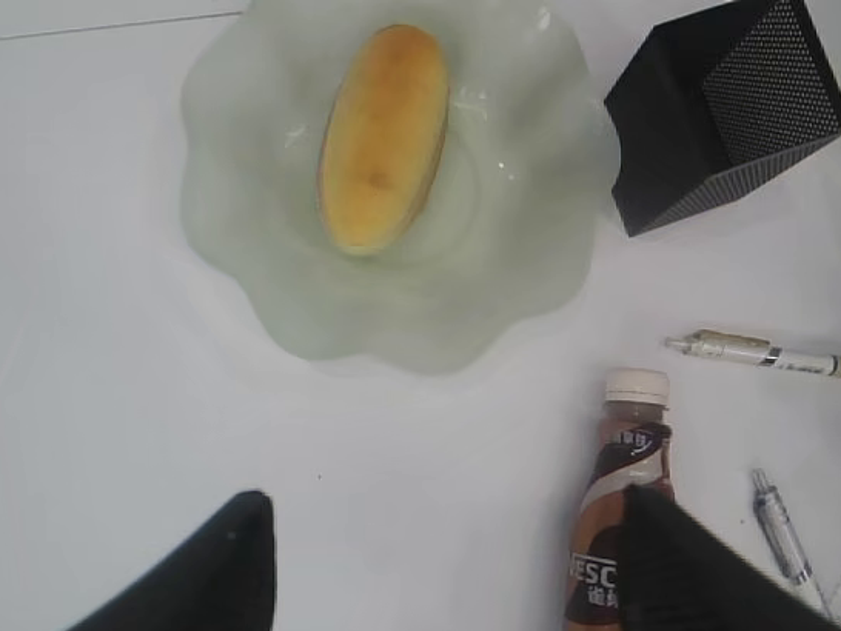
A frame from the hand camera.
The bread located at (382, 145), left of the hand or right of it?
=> left
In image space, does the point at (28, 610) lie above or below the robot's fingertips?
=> below
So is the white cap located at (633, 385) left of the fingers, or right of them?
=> right
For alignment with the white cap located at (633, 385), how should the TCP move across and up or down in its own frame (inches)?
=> right: 3.8, down: 3.3
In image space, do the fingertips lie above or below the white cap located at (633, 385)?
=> below
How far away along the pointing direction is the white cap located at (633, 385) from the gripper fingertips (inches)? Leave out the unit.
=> 9.9
